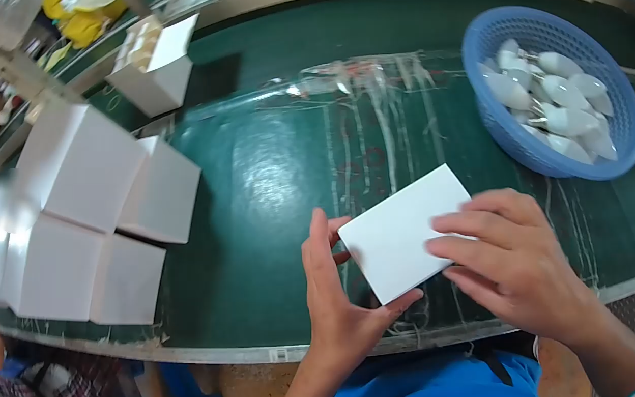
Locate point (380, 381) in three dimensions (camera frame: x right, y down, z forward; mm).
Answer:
(82, 242, 358)

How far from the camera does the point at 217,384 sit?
3.632 ft

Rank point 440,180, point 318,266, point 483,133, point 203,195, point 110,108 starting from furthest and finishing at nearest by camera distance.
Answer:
point 110,108 > point 203,195 > point 483,133 > point 440,180 > point 318,266

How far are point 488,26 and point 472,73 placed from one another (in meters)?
0.13

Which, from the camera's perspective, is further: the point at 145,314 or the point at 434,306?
the point at 145,314

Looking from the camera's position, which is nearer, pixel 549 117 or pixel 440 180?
pixel 440 180

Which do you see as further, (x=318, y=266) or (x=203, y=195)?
(x=203, y=195)

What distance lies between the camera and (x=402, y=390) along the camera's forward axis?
31.8 centimetres

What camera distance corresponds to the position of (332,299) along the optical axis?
0.23 metres

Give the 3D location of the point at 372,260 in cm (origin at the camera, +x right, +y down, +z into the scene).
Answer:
(4.6, 5.2, 25.5)

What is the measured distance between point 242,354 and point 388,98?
0.41 m

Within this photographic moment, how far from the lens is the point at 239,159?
455 millimetres

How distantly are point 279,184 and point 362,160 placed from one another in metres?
0.12

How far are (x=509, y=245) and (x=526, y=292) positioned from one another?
0.03 meters

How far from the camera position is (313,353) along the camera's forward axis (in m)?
0.26

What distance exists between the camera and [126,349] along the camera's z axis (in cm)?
40.0

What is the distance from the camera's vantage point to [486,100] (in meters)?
0.30

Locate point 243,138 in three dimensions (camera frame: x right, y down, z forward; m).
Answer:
(-0.116, -0.094, 0.471)

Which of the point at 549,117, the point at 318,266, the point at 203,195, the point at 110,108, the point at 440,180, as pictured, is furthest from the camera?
the point at 110,108

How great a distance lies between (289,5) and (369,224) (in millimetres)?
552

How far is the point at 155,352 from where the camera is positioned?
38.8 centimetres

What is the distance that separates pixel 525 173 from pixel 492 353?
0.26 metres

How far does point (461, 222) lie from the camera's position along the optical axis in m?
0.21
